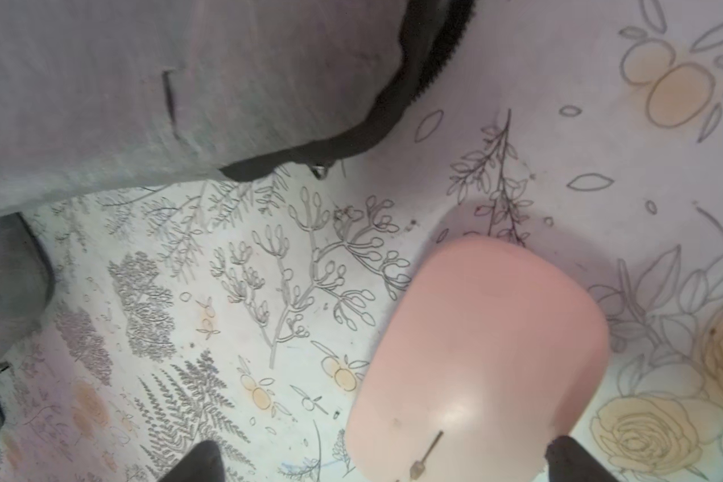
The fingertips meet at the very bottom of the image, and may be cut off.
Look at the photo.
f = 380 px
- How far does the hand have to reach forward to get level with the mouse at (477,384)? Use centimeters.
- 1.8 cm
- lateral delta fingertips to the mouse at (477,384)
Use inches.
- Right by 1.0 in
